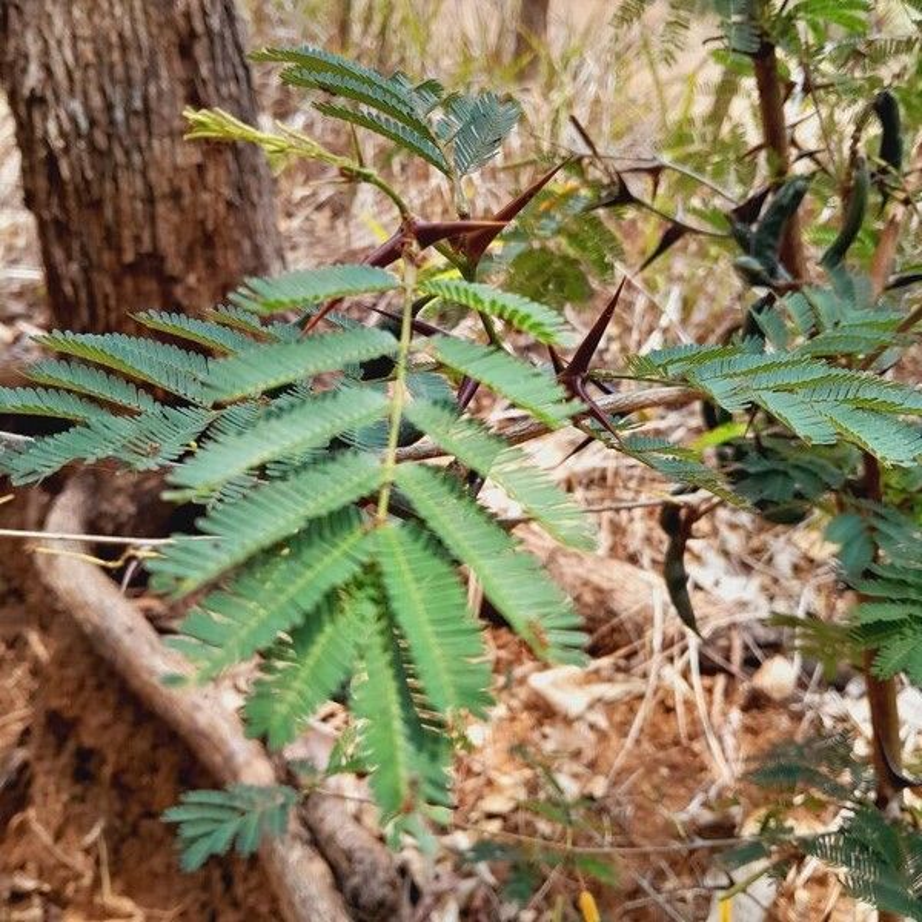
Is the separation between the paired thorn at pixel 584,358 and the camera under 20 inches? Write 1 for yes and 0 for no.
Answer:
1
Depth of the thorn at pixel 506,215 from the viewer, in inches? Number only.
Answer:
9.9
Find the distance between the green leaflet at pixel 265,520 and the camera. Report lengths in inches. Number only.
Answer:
7.9
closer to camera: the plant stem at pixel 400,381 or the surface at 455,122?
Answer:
plant stem at pixel 400,381
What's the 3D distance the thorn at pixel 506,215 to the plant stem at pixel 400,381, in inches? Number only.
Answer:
1.9
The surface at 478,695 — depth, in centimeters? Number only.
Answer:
19.2
